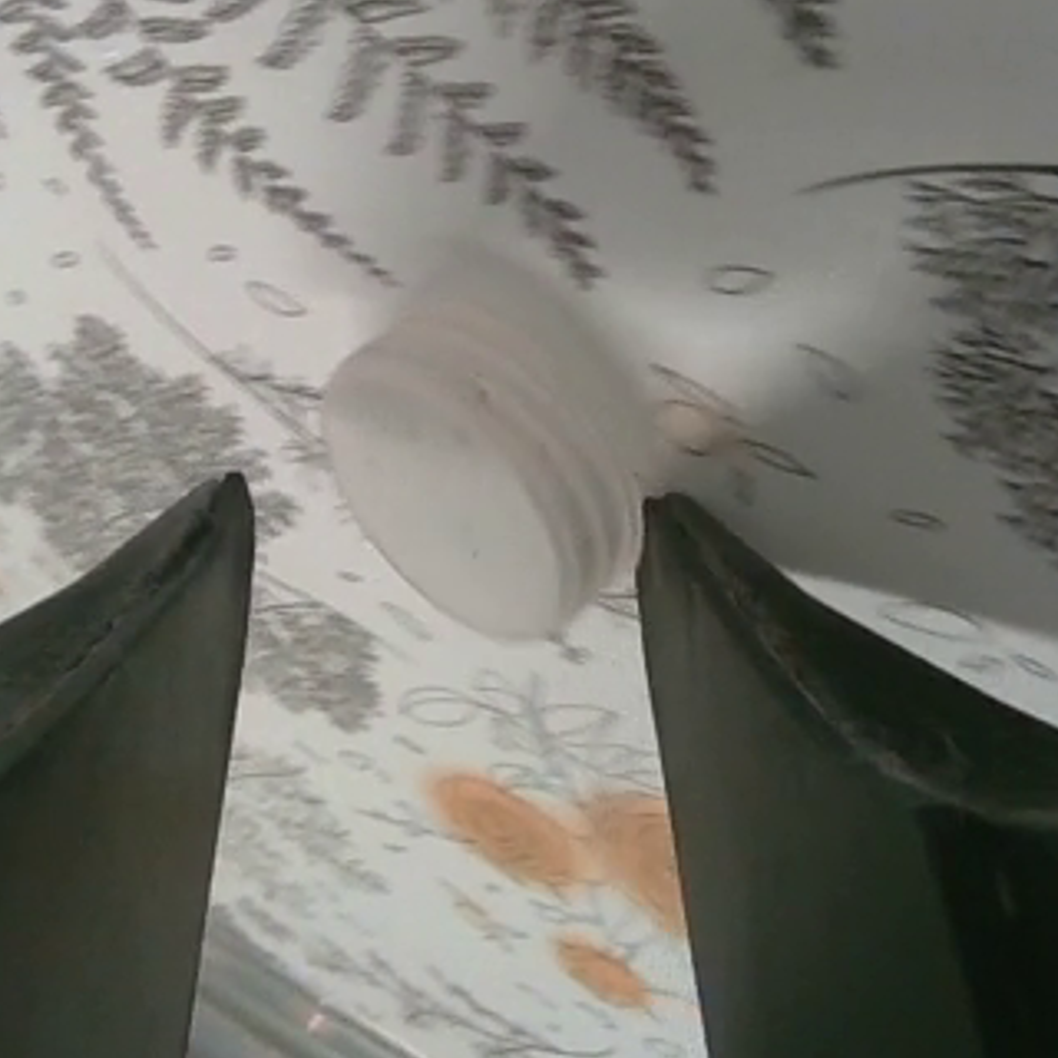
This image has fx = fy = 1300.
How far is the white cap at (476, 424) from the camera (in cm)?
15.4
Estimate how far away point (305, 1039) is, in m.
0.400
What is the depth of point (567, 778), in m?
0.201
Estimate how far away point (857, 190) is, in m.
0.110
